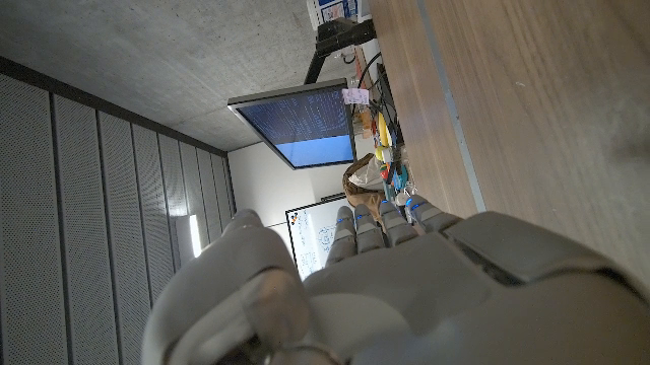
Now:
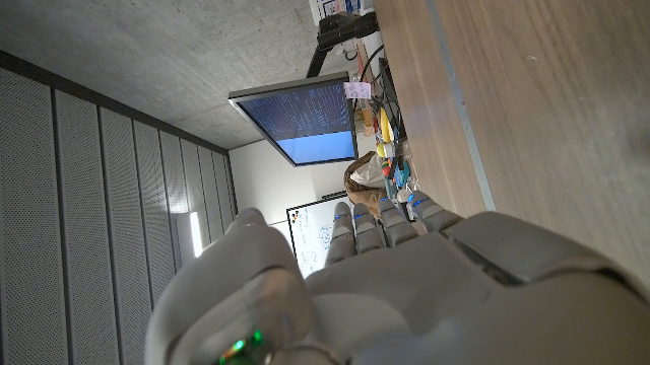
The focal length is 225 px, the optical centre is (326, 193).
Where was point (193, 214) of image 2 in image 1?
[192, 217]
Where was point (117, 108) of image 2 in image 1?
[116, 112]
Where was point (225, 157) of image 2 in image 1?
[224, 159]
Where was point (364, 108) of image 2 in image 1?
[362, 111]
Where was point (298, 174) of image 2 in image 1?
[296, 177]
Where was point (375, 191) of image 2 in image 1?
[373, 193]
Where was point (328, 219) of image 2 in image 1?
[327, 221]
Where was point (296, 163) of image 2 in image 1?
[294, 166]
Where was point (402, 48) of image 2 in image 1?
[399, 58]
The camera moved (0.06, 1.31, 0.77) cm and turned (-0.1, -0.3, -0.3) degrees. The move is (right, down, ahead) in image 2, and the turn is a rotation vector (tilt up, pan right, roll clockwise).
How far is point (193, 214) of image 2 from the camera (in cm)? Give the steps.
Same point in image 1: (192, 217)
Lens distortion: small
Without the rotation = (192, 217) rotated by (0.1, 0.3, 0.3) degrees = (193, 216)
Shift in y = 216 - 214 = 2 px, too small to triangulate
Estimated depth: about 182.6 cm
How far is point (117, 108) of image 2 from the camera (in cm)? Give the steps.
Same point in image 1: (116, 112)
Lens distortion: small, but non-square pixels can throw off triangulation
Estimated depth: about 151.8 cm
